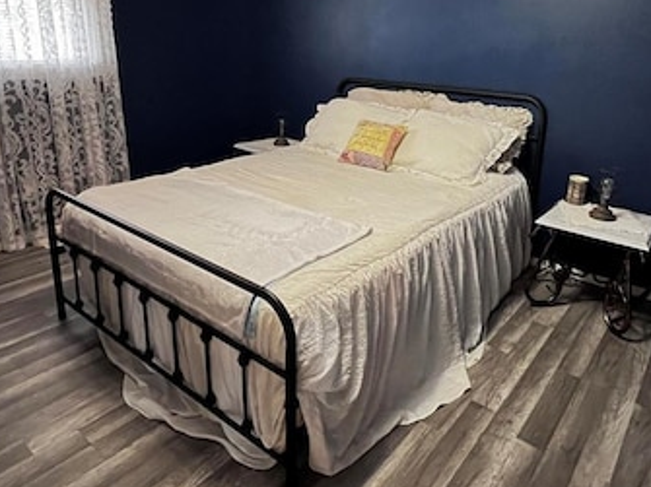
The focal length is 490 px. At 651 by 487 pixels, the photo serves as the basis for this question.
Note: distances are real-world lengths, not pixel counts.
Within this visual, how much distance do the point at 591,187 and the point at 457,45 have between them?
1218 mm

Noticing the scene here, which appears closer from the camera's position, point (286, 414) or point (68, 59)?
point (286, 414)

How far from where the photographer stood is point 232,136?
4.50 meters

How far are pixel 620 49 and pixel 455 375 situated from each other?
6.20ft

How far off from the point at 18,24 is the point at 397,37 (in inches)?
94.2

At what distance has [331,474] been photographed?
1.78 m

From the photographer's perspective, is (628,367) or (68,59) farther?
(68,59)

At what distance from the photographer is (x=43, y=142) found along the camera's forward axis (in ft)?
10.6

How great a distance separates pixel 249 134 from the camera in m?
4.61

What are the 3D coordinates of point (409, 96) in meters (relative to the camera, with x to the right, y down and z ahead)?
(0.58, -1.02, 3.22)

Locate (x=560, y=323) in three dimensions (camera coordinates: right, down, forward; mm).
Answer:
(1218, 385, 2566)

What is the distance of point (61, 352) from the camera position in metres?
2.46

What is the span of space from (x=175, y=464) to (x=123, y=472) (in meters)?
0.16

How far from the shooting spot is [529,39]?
8.86 feet

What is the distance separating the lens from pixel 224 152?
14.7ft

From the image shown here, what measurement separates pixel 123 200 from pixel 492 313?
1.92 meters

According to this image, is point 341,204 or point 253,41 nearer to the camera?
point 341,204

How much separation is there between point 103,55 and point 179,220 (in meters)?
1.92

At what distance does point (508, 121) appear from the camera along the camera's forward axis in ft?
9.16

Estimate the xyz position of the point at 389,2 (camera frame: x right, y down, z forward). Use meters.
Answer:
(0.46, -1.73, 3.25)

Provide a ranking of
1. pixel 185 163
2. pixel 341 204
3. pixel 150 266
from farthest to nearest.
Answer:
pixel 185 163
pixel 341 204
pixel 150 266

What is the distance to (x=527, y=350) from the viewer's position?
2.38 metres

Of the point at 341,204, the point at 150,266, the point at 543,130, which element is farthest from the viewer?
the point at 543,130
